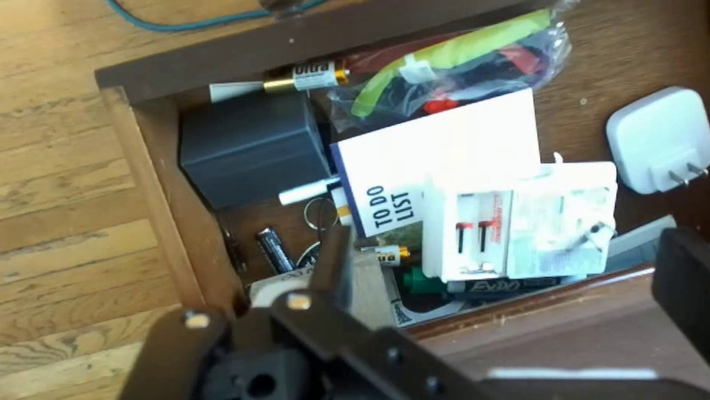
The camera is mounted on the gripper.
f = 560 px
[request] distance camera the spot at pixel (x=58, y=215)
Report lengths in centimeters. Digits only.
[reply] 96.1
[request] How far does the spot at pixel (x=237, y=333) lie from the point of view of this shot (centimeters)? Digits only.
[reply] 11.6
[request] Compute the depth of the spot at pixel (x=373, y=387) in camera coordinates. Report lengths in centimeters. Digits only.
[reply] 8.7
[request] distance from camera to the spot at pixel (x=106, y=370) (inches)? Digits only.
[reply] 41.1
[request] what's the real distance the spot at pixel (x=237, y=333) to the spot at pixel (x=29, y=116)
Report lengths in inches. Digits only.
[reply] 37.2
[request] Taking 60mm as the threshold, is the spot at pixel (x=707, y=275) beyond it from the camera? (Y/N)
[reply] Y
